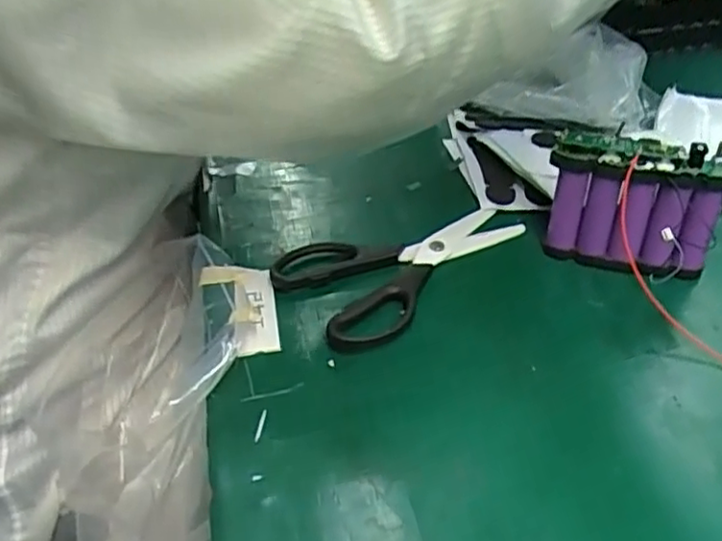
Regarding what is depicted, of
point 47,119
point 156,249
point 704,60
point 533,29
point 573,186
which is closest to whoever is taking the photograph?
point 533,29

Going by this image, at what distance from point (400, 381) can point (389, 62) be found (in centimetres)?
17.7

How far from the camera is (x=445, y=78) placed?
353 millimetres

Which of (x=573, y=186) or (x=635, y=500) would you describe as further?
(x=573, y=186)

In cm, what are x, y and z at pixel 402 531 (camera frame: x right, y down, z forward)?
(2.0, 12.5, 32.5)

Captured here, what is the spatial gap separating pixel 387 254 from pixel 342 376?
4.35 inches

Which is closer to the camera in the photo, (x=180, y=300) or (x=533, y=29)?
(x=533, y=29)

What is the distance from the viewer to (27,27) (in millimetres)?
356

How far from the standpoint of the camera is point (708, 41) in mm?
789

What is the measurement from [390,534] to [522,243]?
0.254 m

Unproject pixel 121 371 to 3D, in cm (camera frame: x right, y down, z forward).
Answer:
(-20.3, 8.6, 58.8)

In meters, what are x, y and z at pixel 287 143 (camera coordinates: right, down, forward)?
(-0.040, -0.070, 0.377)

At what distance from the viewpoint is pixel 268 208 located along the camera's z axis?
1.789 feet

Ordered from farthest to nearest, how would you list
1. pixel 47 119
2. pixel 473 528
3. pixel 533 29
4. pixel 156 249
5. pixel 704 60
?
pixel 704 60 → pixel 156 249 → pixel 47 119 → pixel 533 29 → pixel 473 528

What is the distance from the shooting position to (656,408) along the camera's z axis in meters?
0.384

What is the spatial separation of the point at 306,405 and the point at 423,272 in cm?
13.7

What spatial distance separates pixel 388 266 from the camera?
48.0cm

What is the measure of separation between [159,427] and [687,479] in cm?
27.5

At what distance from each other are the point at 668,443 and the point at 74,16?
1.217ft

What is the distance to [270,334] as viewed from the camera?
439mm

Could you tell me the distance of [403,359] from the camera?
1.348ft

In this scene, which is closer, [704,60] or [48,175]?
[48,175]

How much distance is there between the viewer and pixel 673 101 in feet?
1.958
